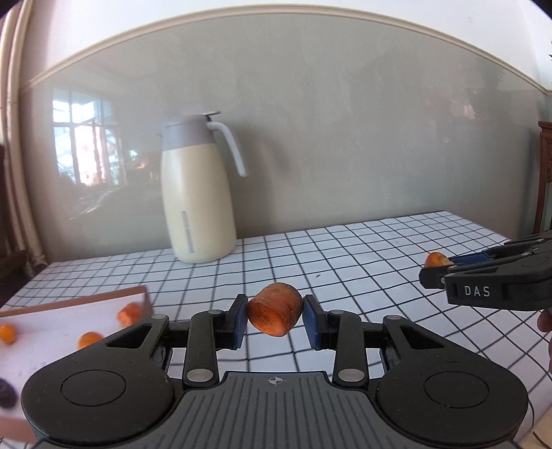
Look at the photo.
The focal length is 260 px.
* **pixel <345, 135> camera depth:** 0.57 m
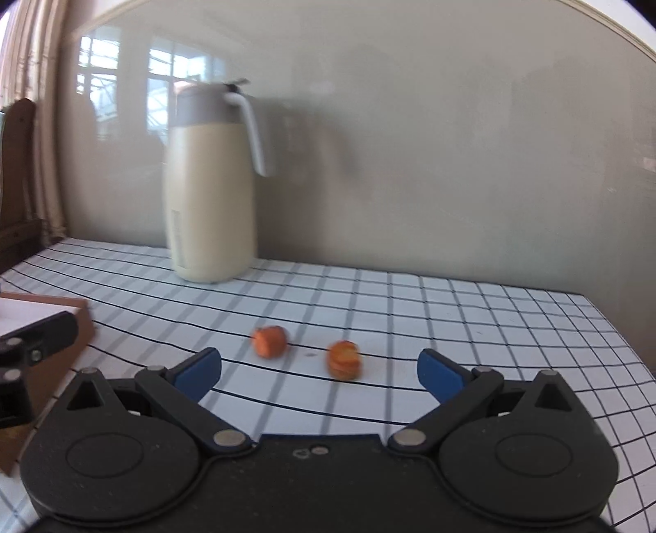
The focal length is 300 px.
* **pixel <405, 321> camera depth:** 0.35 m
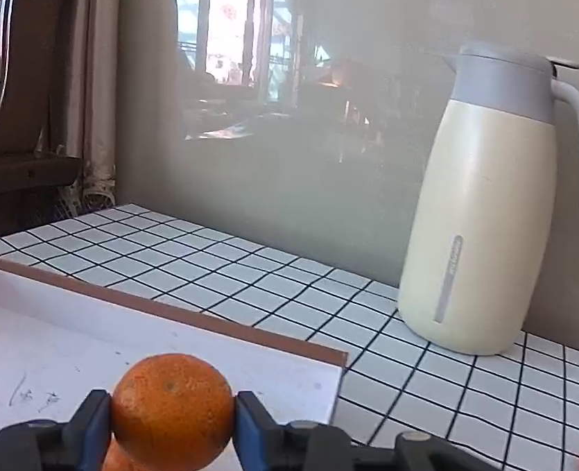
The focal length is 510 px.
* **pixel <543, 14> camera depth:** 0.48 m
